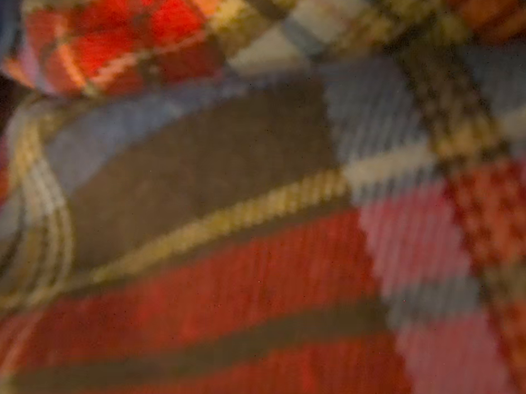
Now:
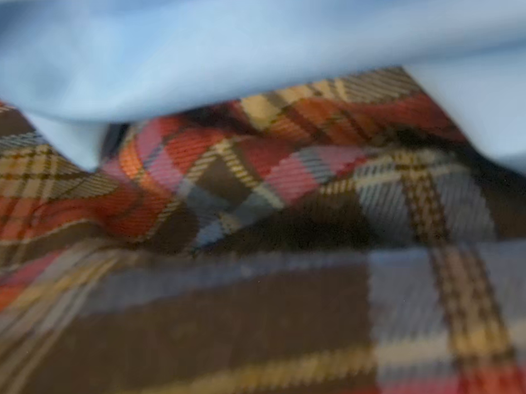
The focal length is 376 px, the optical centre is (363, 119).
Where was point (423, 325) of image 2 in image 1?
moved
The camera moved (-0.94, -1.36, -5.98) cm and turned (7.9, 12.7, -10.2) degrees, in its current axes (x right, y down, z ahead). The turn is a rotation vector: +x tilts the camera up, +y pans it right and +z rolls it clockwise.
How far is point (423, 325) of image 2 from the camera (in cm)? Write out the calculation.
Match in image 1: it moved, so can't triangulate
Depth by eye ~ 4.3 cm
